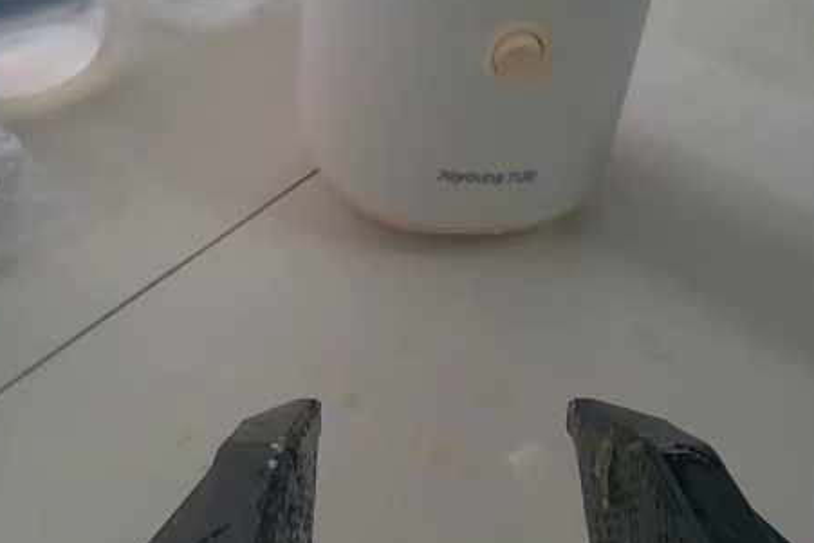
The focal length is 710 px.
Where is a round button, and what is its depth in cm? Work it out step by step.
Position in the image: (520, 53)
Edges: (518, 31), (518, 83)
Apparent size = 83 - 31 = 52 px
Actual size ≈ 1.6 cm
Depth = focal length · actual size / apparent size = 710 · 1.6 / 52 = 21.8 cm
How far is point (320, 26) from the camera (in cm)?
24.5
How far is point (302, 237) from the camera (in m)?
0.302
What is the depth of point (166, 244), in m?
0.299
